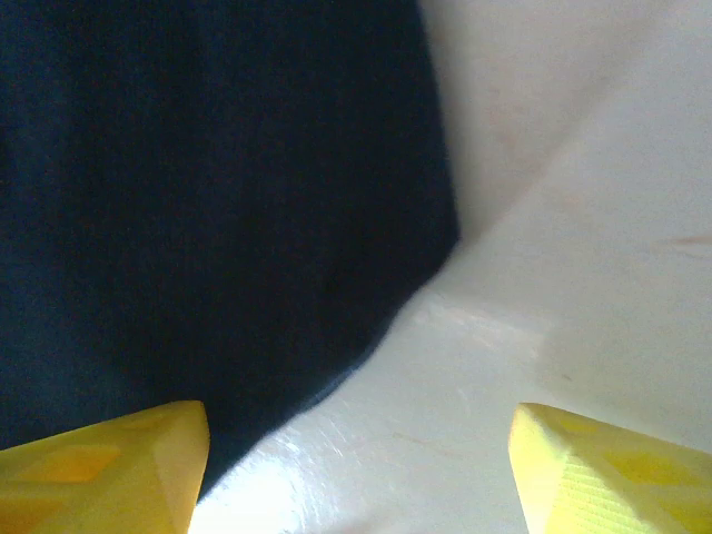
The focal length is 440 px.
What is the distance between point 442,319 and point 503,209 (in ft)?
0.107

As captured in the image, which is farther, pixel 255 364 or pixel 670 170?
pixel 255 364

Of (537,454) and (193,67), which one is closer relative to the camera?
(537,454)

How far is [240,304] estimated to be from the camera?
129 mm

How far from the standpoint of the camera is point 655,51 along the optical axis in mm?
73

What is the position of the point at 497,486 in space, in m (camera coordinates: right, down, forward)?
(0.039, 0.060, 0.119)

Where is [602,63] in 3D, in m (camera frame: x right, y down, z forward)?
(0.045, -0.037, 0.078)

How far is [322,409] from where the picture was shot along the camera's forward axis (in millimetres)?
148

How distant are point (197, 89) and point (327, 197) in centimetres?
4.6

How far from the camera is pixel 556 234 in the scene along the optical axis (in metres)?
0.091

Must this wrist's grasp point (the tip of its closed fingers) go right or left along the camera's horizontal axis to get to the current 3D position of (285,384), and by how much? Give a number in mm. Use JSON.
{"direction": "left", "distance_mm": 22}

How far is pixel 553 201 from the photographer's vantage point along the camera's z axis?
0.089 m

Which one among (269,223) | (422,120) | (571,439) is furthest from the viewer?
(269,223)

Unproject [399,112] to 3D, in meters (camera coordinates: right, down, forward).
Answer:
(0.011, -0.035, 0.100)

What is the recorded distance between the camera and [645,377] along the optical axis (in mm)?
90

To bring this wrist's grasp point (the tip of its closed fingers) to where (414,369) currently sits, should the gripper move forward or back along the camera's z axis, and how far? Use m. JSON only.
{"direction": "forward", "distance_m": 0.028}

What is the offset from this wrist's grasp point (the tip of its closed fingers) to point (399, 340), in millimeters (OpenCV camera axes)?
(11, -13, 28)

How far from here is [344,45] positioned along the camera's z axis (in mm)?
99

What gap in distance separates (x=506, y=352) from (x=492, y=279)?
0.019 m

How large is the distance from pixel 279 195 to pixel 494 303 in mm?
60

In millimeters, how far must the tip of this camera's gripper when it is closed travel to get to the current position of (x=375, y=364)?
36

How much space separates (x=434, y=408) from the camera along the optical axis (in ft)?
0.401

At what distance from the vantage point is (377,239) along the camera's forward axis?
4.38 inches

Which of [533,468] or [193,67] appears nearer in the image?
[533,468]

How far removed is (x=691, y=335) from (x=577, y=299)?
0.021 meters

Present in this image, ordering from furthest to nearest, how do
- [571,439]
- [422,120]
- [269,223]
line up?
[269,223] → [422,120] → [571,439]
